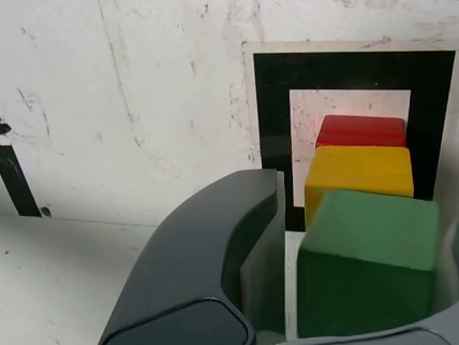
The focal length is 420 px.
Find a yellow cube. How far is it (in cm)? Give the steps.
Location: (378, 170)
Edges: (305, 187), (412, 178)
Size in the image = √((412 − 305)² + (187 − 178)²) = 107 px
Physical size ≈ 4.1 cm
Depth = focal length × physical size / size in the image = 420 × 4.1 / 107 = 16.1 cm
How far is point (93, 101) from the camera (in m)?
0.243
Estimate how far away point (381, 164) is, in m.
0.168
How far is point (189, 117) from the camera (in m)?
0.237
